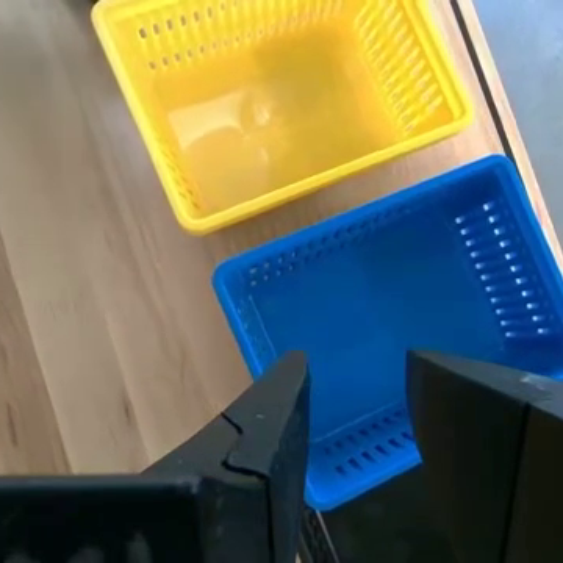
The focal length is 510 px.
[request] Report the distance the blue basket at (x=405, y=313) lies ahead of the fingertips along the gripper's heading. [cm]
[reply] Roughly 20.3 centimeters.
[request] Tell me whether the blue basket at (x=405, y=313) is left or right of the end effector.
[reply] Confirmed: right.
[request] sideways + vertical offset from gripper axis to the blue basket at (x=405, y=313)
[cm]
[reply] Go 4.8 centimeters to the right and 7.7 centimeters down.
